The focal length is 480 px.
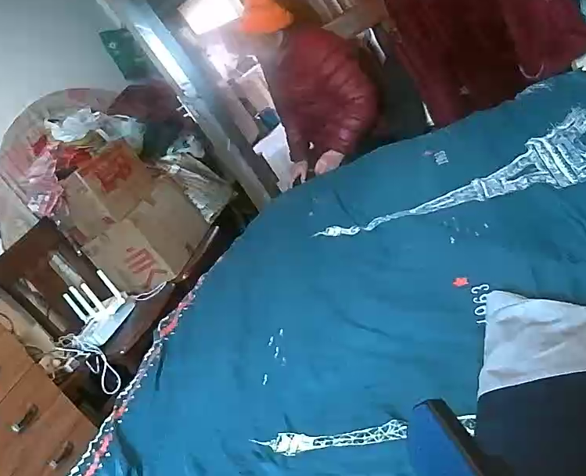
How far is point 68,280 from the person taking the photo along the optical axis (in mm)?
1848

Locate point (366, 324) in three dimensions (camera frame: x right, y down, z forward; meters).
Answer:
(0.123, 0.139, 0.778)

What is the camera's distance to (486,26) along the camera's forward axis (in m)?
1.356

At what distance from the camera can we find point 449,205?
0.967 meters

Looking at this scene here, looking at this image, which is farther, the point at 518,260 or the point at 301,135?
the point at 301,135

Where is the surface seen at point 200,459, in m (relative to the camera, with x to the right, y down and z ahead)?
(-0.132, 0.340, 0.674)

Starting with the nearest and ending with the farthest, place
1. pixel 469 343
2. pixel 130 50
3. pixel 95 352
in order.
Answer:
pixel 469 343, pixel 95 352, pixel 130 50

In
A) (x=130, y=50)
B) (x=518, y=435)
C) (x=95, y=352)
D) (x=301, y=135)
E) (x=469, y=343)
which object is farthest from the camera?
(x=130, y=50)

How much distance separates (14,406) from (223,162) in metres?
1.743

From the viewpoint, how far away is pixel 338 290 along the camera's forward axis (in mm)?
908

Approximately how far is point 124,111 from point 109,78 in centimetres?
46.8

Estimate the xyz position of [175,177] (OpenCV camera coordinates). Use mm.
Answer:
(-552, -292, 2238)

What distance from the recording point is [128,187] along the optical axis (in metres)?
1.946

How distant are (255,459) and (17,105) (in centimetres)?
211.3

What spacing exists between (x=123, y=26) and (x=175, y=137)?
992mm

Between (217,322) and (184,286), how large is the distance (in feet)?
3.050

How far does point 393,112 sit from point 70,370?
1501mm

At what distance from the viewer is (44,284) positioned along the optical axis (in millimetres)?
1786

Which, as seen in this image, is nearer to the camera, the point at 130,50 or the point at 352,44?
the point at 352,44

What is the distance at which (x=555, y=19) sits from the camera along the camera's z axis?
4.017 ft

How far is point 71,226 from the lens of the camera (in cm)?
185.7

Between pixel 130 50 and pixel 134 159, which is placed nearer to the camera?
pixel 134 159

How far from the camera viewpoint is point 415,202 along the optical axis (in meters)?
1.059
